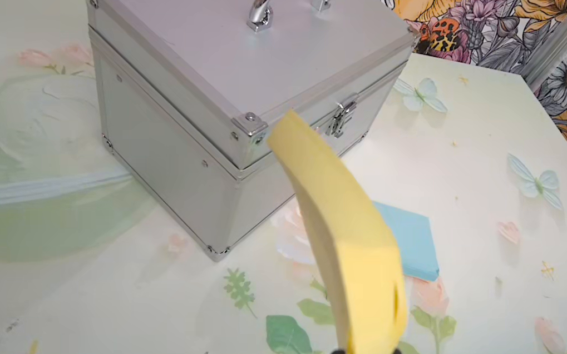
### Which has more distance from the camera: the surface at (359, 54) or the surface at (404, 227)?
surface at (404, 227)

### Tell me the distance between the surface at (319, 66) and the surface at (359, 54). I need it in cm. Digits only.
4.9

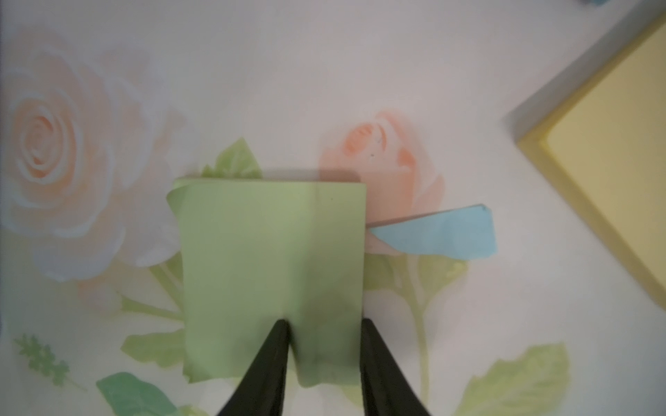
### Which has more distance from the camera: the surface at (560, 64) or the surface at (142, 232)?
surface at (142, 232)

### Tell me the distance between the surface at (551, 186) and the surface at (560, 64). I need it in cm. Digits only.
3.8

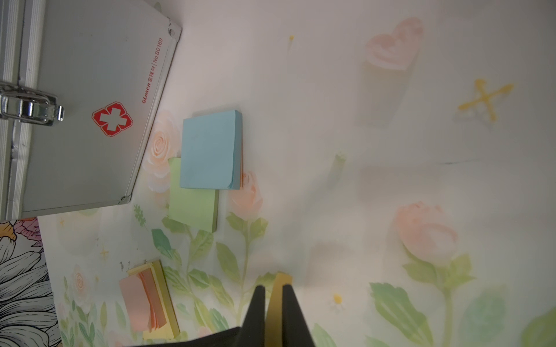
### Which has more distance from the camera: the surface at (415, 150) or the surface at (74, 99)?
surface at (74, 99)

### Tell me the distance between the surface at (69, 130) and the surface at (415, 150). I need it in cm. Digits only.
33.1

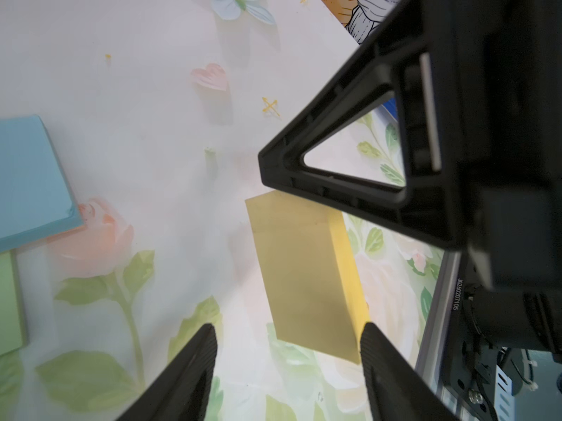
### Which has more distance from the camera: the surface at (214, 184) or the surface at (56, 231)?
surface at (214, 184)

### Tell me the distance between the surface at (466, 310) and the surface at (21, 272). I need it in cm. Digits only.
40.2

